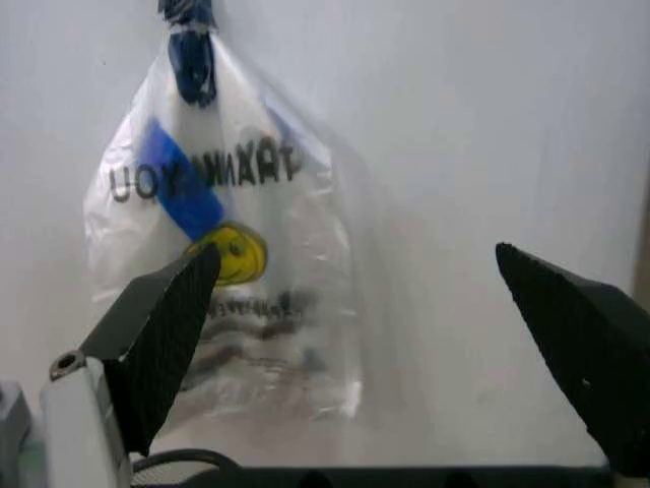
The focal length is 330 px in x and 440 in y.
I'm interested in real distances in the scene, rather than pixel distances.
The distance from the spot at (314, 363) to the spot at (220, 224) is 178 mm.
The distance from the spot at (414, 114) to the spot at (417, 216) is 91 mm.
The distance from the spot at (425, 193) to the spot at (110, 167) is 367 mm.
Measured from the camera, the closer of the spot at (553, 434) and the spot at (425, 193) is the spot at (425, 193).
